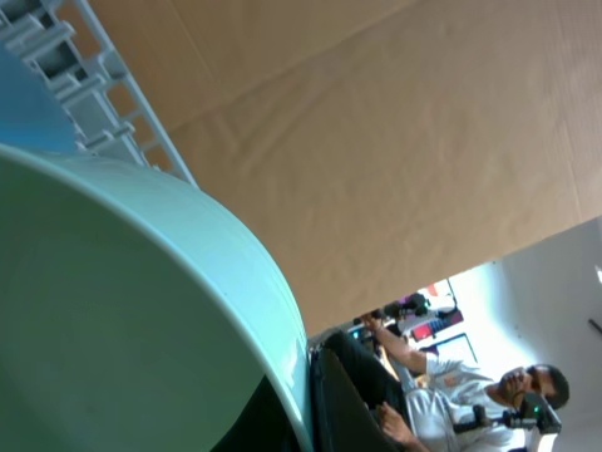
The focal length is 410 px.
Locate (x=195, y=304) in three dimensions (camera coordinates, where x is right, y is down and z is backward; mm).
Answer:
(-29, 21, -111)

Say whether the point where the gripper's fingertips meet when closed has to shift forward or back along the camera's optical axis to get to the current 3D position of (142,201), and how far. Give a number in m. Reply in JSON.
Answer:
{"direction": "back", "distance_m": 0.022}

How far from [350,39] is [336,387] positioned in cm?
53.3

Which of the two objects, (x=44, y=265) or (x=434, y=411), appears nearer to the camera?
(x=44, y=265)

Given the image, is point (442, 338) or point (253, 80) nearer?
point (253, 80)

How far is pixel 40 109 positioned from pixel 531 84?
22.69 inches

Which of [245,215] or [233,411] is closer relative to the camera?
[233,411]

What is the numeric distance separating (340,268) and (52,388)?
558 millimetres

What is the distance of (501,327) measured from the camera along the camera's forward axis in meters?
3.749

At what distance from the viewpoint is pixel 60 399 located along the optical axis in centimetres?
12.5

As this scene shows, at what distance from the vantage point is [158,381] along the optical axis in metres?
0.122

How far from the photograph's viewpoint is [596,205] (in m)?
0.625

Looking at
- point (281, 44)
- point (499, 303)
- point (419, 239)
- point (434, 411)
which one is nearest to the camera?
point (281, 44)

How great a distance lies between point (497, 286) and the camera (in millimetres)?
3591

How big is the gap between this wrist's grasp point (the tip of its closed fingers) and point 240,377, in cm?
2.6

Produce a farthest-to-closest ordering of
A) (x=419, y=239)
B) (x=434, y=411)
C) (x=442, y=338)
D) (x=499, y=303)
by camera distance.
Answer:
(x=499, y=303) → (x=442, y=338) → (x=434, y=411) → (x=419, y=239)

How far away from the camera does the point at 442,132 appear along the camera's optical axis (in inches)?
22.67

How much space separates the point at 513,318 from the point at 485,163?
12.039 ft

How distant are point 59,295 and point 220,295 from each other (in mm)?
76

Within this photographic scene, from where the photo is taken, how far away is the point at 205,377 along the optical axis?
0.117 metres

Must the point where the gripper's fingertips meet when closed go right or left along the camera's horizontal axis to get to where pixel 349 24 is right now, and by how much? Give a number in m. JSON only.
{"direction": "right", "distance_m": 0.062}

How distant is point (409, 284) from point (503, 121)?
288 millimetres

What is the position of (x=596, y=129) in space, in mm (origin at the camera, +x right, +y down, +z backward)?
(426, -138, -577)

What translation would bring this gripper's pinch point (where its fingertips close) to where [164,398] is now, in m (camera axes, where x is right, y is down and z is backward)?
(-0.041, 0.019, -0.028)

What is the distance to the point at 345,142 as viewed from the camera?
0.581m

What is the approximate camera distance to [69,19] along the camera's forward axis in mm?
455

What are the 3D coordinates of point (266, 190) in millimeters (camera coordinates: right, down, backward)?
(-51, -53, -608)
